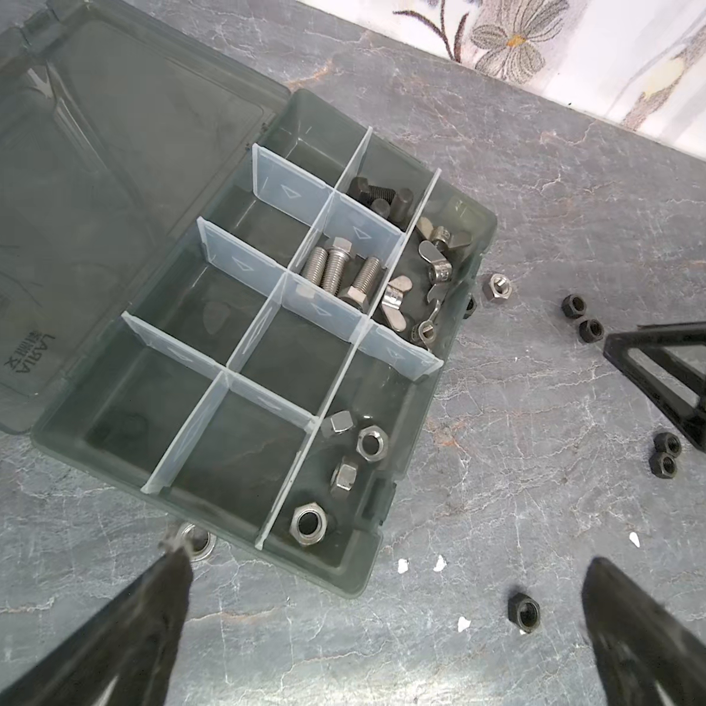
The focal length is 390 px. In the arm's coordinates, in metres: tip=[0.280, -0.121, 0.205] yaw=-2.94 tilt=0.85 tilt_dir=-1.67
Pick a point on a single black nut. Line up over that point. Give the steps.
Single black nut: pixel (523, 612)
Going straight down, the gripper lands at: (290, 525)
Offset right in the picture ≈ 0.181 m
Offset up in the picture ≈ -0.064 m
Picture right, in the arm's axes = (cos(yaw), sin(yaw)) = (cos(-2.94), sin(-2.94)) = (-0.980, -0.200)
Picture up, in the arm's axes = (-sin(yaw), cos(yaw)) = (0.200, -0.980)
Move = offset right × picture right + offset up × picture up = 0.181 × (-0.980, -0.200) + (-0.064) × (0.200, -0.980) = (-0.190, 0.027) m
Goal = tip + move = (0.280, -0.121) + (-0.190, 0.027) = (0.090, -0.094) m
Distance to move = √((-0.190)² + 0.027²) = 0.192 m
Lined up before the move (within 0.02 m)? 0.192 ≥ 0.02, so no
